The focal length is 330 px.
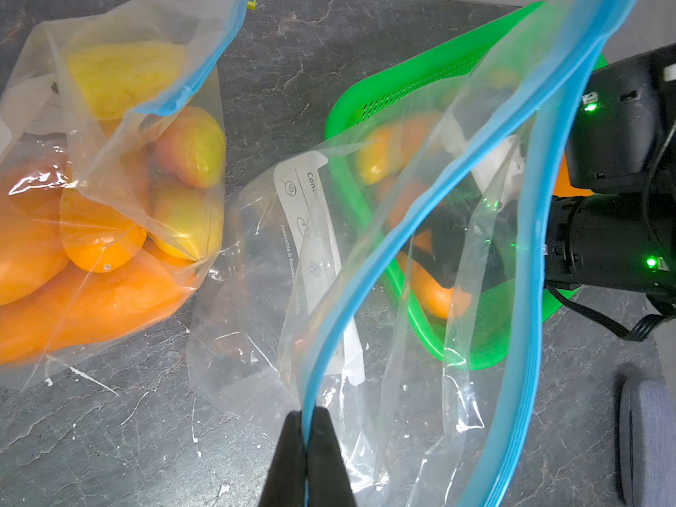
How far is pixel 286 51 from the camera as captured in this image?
0.38 metres

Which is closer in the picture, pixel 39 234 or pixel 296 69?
pixel 39 234

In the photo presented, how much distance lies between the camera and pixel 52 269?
0.680ft

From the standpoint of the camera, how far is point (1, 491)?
24.8 cm

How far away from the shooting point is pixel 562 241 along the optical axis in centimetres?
22.8

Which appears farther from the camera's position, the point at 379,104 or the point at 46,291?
the point at 379,104

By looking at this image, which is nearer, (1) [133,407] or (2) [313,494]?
(2) [313,494]

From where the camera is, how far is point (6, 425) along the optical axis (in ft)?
0.83

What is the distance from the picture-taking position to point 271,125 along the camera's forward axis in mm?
363

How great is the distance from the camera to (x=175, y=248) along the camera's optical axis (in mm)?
226

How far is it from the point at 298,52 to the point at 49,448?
1.468ft

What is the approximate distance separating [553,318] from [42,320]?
1.806 ft

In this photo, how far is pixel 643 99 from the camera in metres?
0.18

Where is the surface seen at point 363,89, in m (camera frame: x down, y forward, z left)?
(-0.137, 0.294, -0.021)

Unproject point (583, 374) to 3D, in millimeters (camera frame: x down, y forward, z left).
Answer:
(149, 472, -321)

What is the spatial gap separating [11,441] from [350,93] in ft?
1.31

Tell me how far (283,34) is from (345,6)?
97 mm

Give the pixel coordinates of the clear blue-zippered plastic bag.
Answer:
[270, 322]
